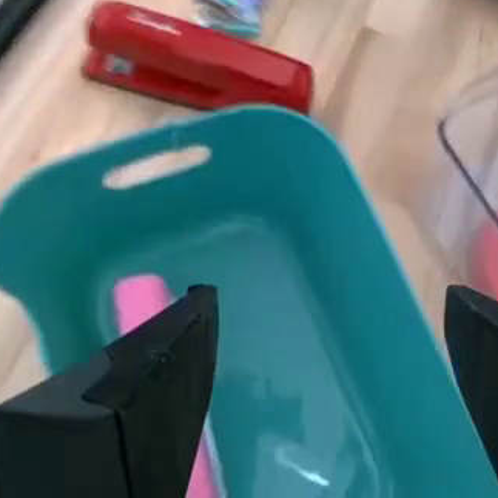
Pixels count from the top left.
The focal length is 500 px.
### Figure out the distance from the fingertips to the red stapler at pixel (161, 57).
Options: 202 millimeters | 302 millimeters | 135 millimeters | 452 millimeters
302 millimeters

